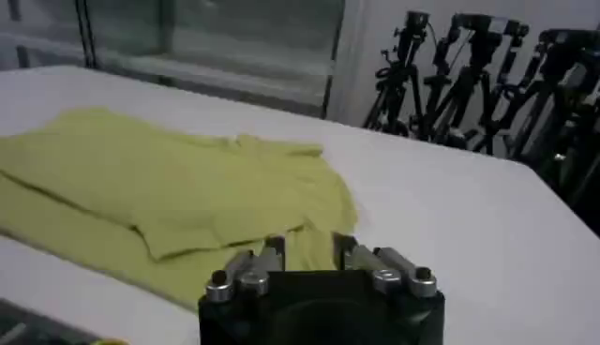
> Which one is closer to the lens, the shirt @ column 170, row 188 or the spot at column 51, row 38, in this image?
The shirt @ column 170, row 188.
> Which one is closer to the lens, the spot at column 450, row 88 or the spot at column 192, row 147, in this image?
The spot at column 192, row 147.
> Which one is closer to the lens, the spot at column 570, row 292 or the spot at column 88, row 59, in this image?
The spot at column 570, row 292.
